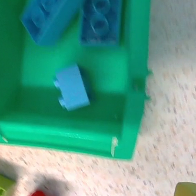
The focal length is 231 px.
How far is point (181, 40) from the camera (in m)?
0.19
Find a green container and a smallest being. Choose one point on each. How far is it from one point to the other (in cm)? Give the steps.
Green container: pixel (66, 132), depth: about 17.1 cm
Smallest being: pixel (72, 86), depth: about 17.9 cm
Gap in the image plane: about 3.5 cm
Depth gap = 17.9 - 17.1 = 0.8 cm
Straight-line distance = sqrt(gap in the image plane^2 + depth gap^2) = sqrt(3.5^2 + 0.8^2) = 3.6 cm
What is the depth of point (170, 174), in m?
0.20
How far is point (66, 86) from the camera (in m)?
0.18
